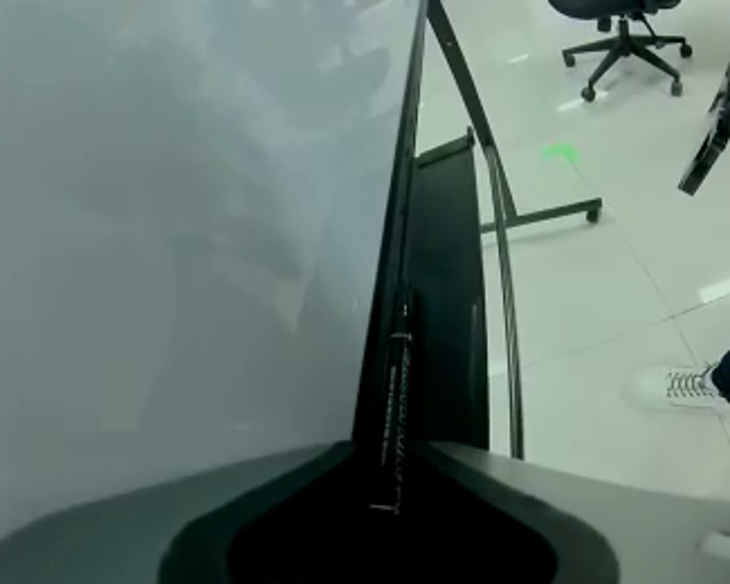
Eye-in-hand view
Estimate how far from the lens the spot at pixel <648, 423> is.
62.7cm

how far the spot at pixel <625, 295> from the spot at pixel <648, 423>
36.3cm

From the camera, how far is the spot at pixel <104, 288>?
5.9cm

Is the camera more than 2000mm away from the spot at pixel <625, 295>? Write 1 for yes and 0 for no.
0

